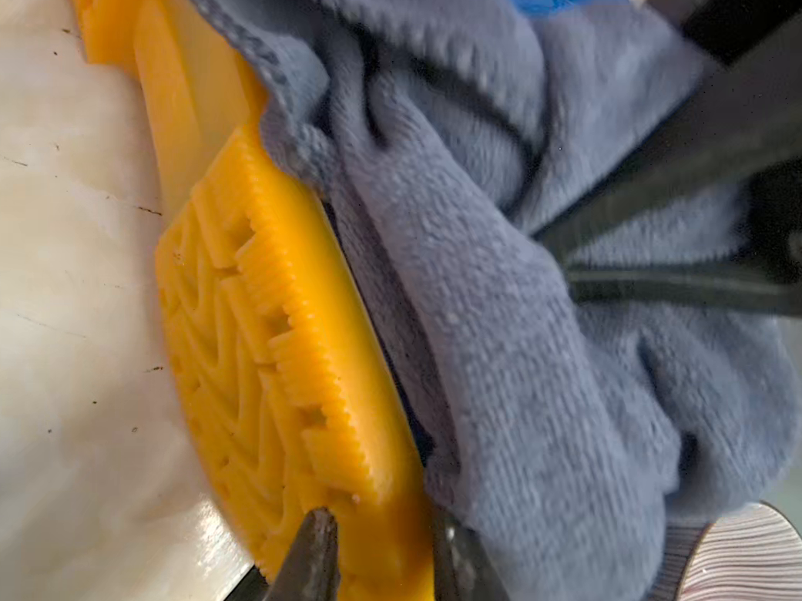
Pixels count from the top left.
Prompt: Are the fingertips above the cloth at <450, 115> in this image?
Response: no

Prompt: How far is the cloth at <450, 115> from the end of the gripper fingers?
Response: roughly 7 cm

